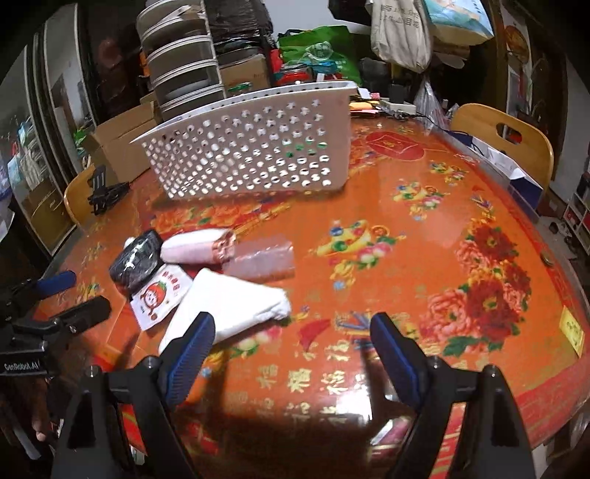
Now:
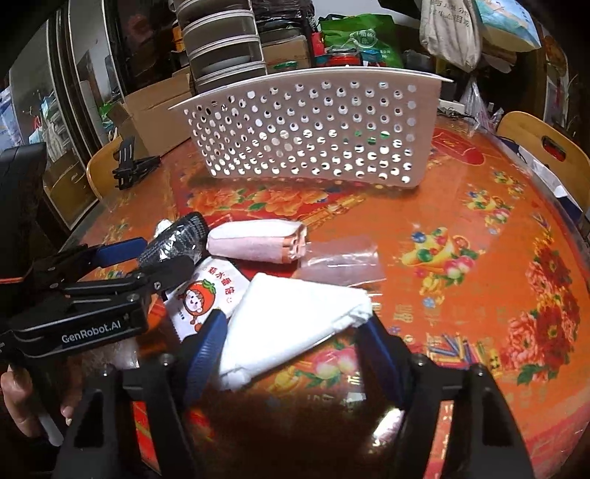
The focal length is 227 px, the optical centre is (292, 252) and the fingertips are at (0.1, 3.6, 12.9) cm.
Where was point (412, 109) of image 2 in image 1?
[319, 121]
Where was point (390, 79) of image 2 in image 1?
[295, 98]
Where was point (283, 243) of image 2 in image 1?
[213, 246]
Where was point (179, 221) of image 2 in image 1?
[139, 237]
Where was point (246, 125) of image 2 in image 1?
[190, 153]
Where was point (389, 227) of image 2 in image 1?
[311, 225]
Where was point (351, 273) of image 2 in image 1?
[267, 265]
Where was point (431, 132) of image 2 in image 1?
[348, 138]
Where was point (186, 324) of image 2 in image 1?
[145, 316]
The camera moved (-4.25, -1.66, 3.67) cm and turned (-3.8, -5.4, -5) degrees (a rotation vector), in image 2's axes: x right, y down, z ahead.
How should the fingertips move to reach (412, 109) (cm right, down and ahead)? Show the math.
Match in image 1: (319, 121)
Lens distortion: too large to triangulate
Depth ≈ 13.6 cm
Right of the camera ≈ 9.6 cm
Down from the camera ≈ -11.5 cm
Offset = (right, down, depth) - fingertips = (9.6, -11.5, 13.6) - (0.1, 3.6, 12.9) = (9.5, -15.1, 0.7) cm
If I closed now, would that point be between the fingertips? no
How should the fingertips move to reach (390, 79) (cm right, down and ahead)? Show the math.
Match in image 1: (295, 98)
Lens distortion: too large to triangulate
Depth ≈ 12.1 cm
Right of the camera ≈ 7.3 cm
Down from the camera ≈ -13.1 cm
Offset = (right, down, depth) - fingertips = (7.3, -13.1, 12.1) - (0.1, 3.6, 12.9) = (7.2, -16.7, -0.8) cm
If I closed now, would that point be between the fingertips? no
